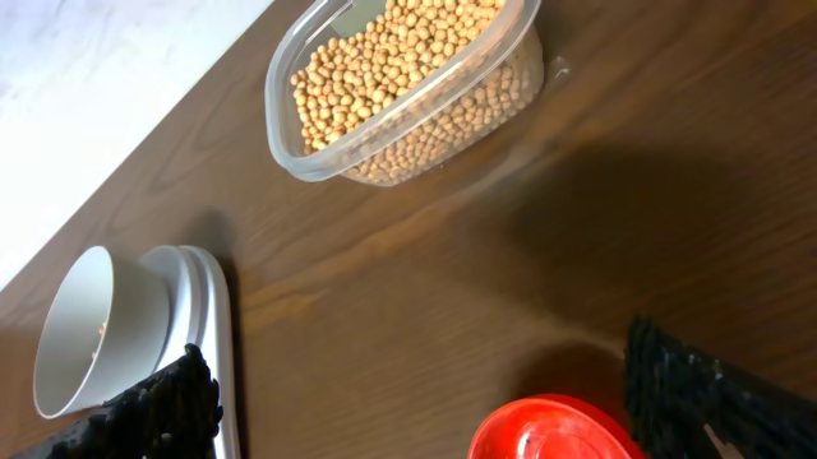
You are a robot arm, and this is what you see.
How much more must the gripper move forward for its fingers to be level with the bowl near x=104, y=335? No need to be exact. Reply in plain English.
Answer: 14 centimeters ahead.
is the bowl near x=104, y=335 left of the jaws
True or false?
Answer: true
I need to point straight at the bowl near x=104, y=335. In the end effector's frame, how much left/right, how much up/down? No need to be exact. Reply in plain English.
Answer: Move 19 centimeters left and 10 centimeters down.
